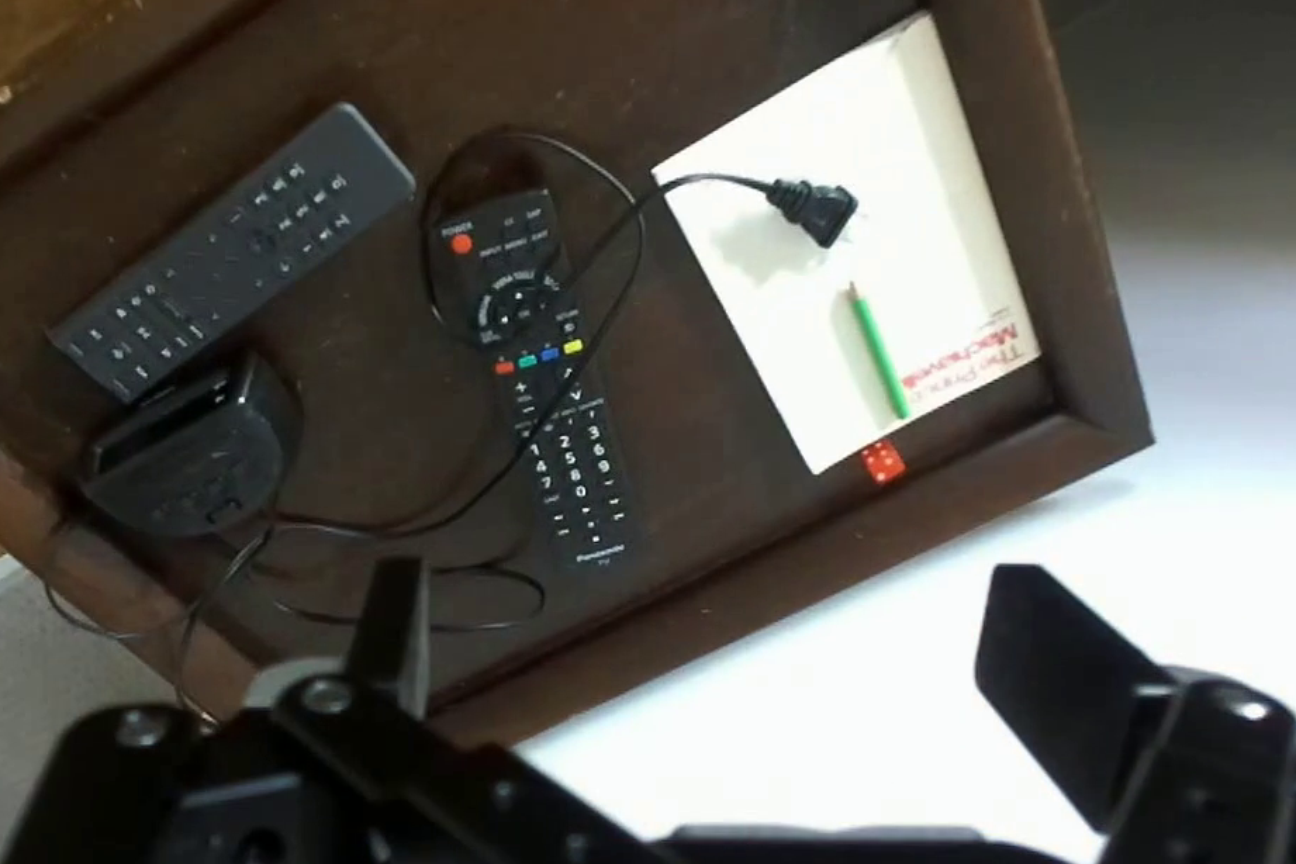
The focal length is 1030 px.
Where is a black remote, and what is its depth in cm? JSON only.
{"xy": [332, 182], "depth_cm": 40.8}
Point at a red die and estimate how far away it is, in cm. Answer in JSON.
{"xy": [882, 460], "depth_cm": 52.9}
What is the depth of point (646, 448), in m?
0.527
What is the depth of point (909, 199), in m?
0.455
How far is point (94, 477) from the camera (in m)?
0.462
